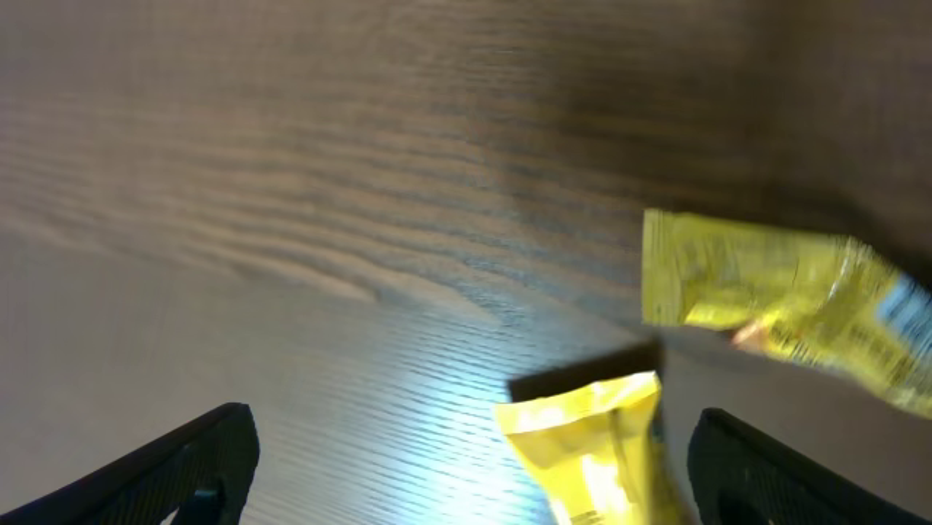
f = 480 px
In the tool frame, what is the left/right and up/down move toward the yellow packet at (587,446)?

right: 4.5 centimetres and down: 6.7 centimetres

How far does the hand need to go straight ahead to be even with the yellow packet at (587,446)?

5.7 centimetres

